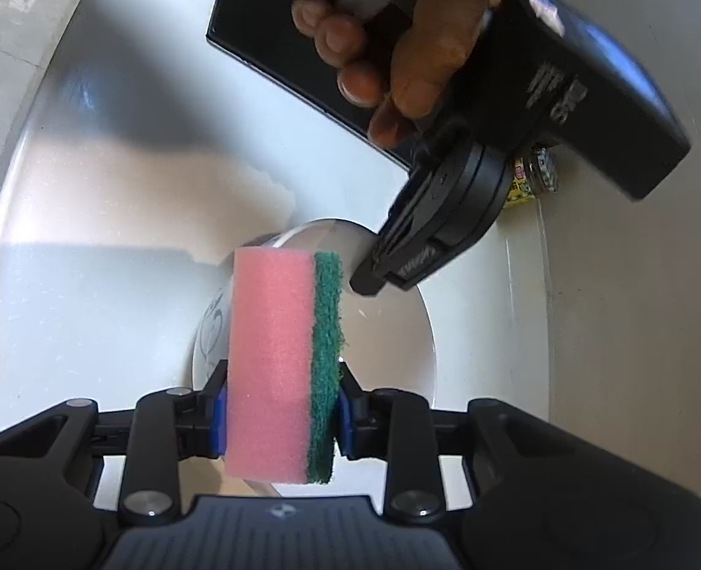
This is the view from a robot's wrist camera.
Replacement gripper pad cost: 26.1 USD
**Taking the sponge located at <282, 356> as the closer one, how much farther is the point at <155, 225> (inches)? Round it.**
That's about 5 in.

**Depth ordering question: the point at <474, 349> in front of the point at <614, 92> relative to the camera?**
nope

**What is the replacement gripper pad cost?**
26.1 USD

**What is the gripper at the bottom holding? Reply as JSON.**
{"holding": "pink and green sponge"}

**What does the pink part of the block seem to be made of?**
Soft foam

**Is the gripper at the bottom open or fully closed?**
Partly open, around an object

